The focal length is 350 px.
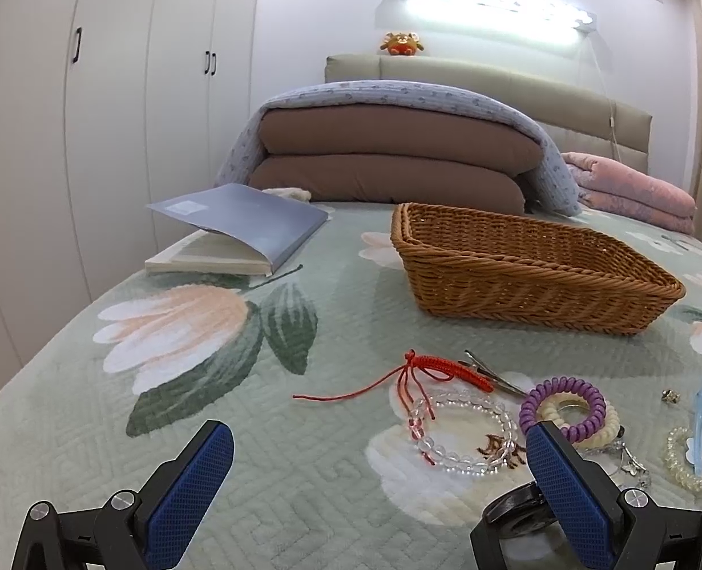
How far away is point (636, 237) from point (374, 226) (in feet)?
2.419

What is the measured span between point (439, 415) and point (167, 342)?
0.681ft

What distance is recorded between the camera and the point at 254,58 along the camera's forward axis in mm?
1784

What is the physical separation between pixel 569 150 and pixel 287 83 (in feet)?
5.298

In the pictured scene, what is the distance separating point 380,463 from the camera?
154mm

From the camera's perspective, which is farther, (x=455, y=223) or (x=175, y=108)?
(x=175, y=108)

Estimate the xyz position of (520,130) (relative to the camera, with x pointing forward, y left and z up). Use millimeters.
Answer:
(676, -369, 360)

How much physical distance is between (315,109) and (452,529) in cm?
75.5

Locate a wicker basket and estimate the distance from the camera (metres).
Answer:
(533, 268), 0.226 metres

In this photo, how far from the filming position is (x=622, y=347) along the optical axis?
0.242 m

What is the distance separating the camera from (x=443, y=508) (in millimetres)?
129

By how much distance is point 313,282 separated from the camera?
1.139 ft

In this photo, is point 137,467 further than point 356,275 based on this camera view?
No

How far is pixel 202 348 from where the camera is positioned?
0.242m

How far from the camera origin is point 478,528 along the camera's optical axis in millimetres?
100

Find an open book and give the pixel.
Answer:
(242, 234)

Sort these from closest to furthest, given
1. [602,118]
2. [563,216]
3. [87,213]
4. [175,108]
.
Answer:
[563,216], [87,213], [175,108], [602,118]

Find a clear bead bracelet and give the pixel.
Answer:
[467, 433]

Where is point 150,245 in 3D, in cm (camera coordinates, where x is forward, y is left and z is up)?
(124.7, 80.2, 17.4)

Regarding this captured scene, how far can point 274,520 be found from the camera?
124mm

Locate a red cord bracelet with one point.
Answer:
[447,374]
